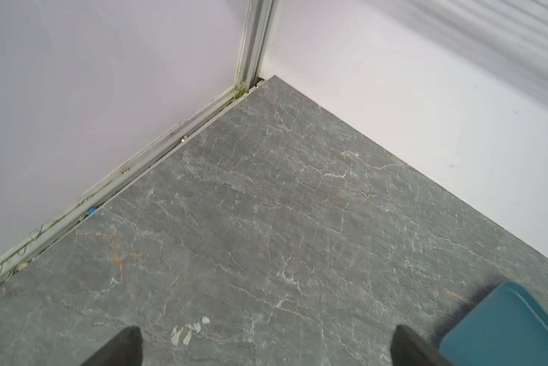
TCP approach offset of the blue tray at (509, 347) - 5 inches.
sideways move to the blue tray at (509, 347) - Right: 12 inches.
